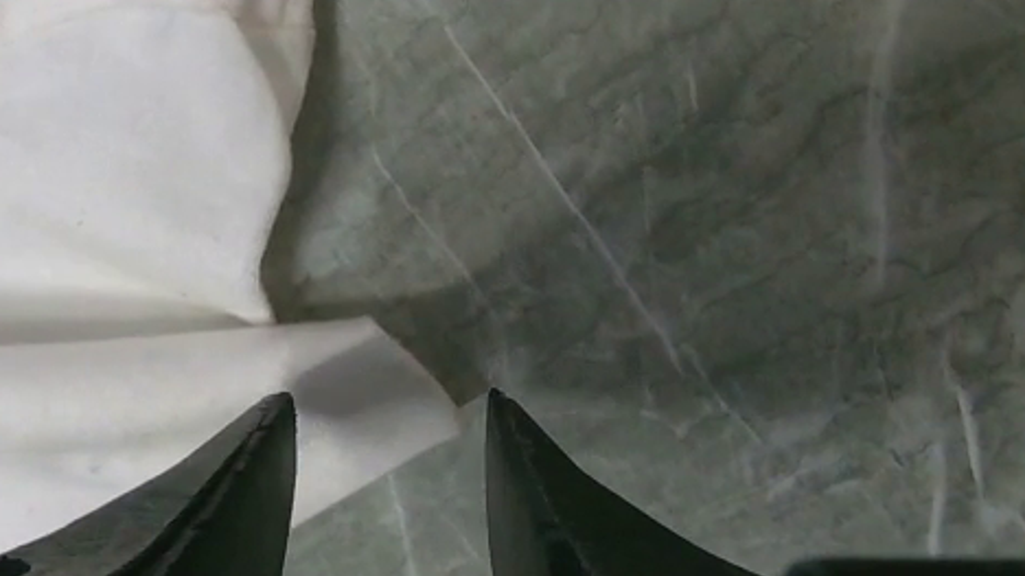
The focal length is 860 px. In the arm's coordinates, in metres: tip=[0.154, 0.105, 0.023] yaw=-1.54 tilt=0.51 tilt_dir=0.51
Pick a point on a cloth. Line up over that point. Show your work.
Cloth: at (9, 22)
Spot straight below the gripper: (408, 384)
Offset right in the picture ≈ -0.073 m
Offset up in the picture ≈ 0.063 m
Picture right, in the arm's axes = (cos(yaw), sin(yaw)) = (cos(-1.54), sin(-1.54)) = (0.031, -1.000)
Picture up, in the arm's axes = (-sin(yaw), cos(yaw)) = (1.000, 0.031)
Move = offset right × picture right + offset up × picture up = -0.073 × (0.031, -1.000) + 0.063 × (1.000, 0.031) = (0.061, 0.075) m
New position = tip + move = (0.154, 0.105) + (0.061, 0.075) = (0.215, 0.180) m
Length of the move = √(0.061² + 0.075²) = 0.097 m
Lined up before the move (within 0.02 m)? 0.097 ≥ 0.02, so no
